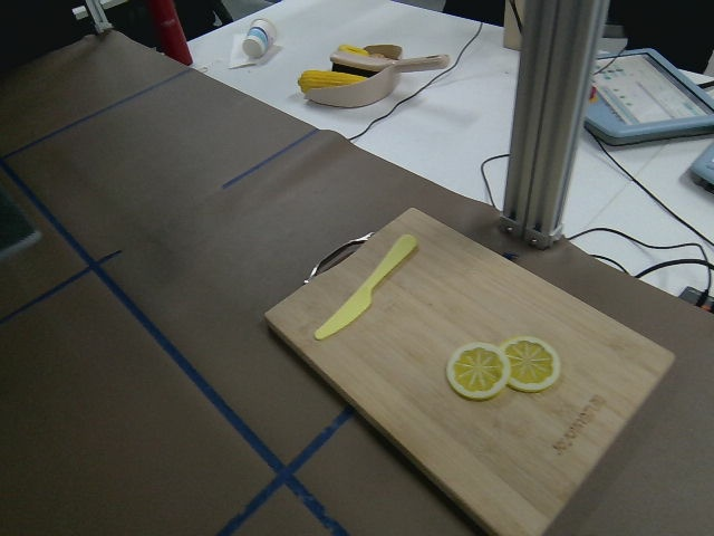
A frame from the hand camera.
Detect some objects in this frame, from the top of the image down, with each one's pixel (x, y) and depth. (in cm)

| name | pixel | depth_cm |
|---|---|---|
| red cylinder | [165, 19] | 122.4 |
| white plastic bottle | [262, 34] | 128.4 |
| yellow corn cob | [310, 79] | 109.2 |
| beige dustpan | [378, 86] | 107.1 |
| teach pendant tablet | [639, 95] | 95.4 |
| yellow plastic knife | [359, 300] | 55.6 |
| yellow lemon slice | [534, 364] | 47.8 |
| yellow lemon slice | [479, 370] | 47.8 |
| wooden cutting board | [512, 460] | 42.2 |

